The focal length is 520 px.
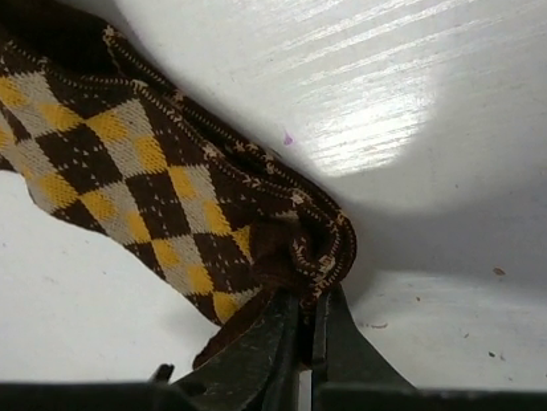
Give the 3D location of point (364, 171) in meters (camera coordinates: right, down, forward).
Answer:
(0.024, -0.009, 0.138)

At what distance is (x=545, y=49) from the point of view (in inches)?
3.86

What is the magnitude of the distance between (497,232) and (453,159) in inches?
0.87

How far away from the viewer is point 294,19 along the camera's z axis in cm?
12.6

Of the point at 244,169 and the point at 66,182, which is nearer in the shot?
the point at 244,169

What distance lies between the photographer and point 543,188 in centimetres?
11.2

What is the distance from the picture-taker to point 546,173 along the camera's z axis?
0.110 m

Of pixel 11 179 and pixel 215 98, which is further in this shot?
pixel 11 179

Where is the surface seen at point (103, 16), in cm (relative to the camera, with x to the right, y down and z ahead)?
(-4.9, -5.5, 16.1)

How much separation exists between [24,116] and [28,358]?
268 millimetres

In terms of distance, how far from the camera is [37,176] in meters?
0.194

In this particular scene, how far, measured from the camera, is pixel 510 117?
0.109 metres

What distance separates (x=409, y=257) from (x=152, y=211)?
8.8 centimetres

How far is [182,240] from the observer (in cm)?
18.2

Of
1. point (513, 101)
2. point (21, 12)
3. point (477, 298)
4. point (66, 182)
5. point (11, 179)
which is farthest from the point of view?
point (11, 179)

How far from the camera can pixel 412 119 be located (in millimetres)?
122

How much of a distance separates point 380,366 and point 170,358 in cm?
19.7

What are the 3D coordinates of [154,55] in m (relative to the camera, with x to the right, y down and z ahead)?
(-0.034, -0.044, 0.157)

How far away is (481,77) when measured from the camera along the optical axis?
108 millimetres

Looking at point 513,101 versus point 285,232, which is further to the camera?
point 285,232

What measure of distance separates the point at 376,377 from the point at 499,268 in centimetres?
6.8

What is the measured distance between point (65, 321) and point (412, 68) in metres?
0.263

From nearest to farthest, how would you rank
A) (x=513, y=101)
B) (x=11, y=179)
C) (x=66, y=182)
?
(x=513, y=101) < (x=66, y=182) < (x=11, y=179)
